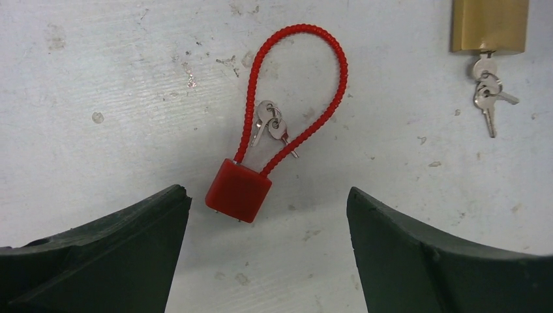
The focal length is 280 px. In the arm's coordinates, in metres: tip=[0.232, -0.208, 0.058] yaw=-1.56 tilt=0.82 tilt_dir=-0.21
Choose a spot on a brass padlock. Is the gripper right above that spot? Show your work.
Brass padlock: at (490, 21)
Where the gripper would land: (256, 182)
Error right in the image ≈ 0.168 m
Error up in the image ≈ 0.112 m
Image right, in the arm's axes = (cos(yaw), sin(yaw)) = (cos(-1.56), sin(-1.56)) = (0.011, -1.000)
Image up, in the arm's axes = (-sin(yaw), cos(yaw)) = (1.000, 0.011)
Move = error right · image right + error up · image up = 0.168 · (0.011, -1.000) + 0.112 · (1.000, 0.011) = (0.114, -0.167) m
Target = tip + move = (0.232, -0.208) + (0.114, -0.167) = (0.346, -0.375) m
Distance to move = √(0.114² + (-0.167)²) = 0.202 m
Lined up (within 0.02 m)? 0.202 ≥ 0.02, so no
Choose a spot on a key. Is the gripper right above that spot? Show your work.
Key: at (277, 125)
Where the gripper would land: (256, 182)
Error right in the image ≈ 0.016 m
Error up in the image ≈ 0.036 m
Image right, in the arm's axes = (cos(yaw), sin(yaw)) = (cos(-1.56), sin(-1.56)) = (0.011, -1.000)
Image up, in the arm's axes = (-sin(yaw), cos(yaw)) = (1.000, 0.011)
Move = error right · image right + error up · image up = 0.016 · (0.011, -1.000) + 0.036 · (1.000, 0.011) = (0.036, -0.016) m
Target = tip + move = (0.232, -0.208) + (0.036, -0.016) = (0.268, -0.224) m
Distance to move = √(0.036² + (-0.016)²) = 0.039 m
Lined up (within 0.02 m)? 0.039 ≥ 0.02, so no
